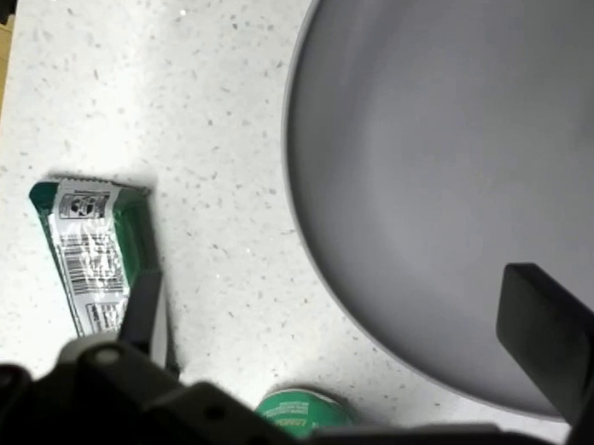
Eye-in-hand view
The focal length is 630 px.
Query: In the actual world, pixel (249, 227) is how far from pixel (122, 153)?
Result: Estimated: 6.8 cm.
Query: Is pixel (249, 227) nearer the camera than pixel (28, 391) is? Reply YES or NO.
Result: NO.
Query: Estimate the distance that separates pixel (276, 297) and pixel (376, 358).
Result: Around 5.9 cm, point to point.
